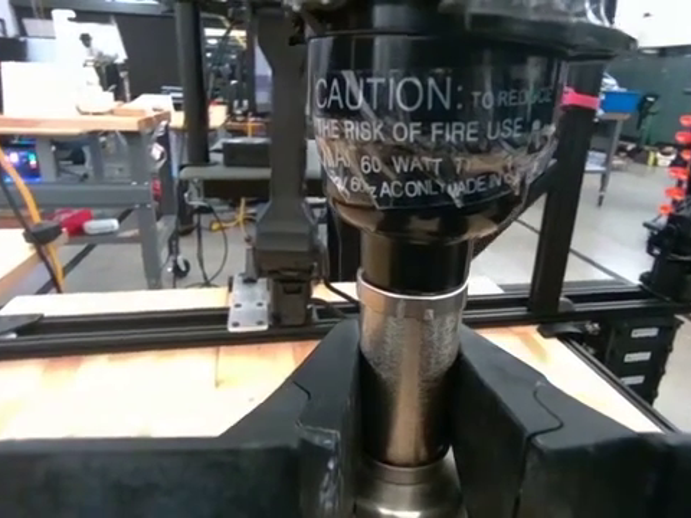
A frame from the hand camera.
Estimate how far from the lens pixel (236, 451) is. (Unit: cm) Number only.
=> 3.5
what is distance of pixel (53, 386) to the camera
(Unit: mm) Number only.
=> 458
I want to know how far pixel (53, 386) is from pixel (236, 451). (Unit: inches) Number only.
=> 20.3
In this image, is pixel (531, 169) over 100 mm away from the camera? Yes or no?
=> No.
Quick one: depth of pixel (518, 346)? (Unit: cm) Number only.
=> 52.7
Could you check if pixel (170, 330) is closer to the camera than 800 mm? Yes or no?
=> Yes.
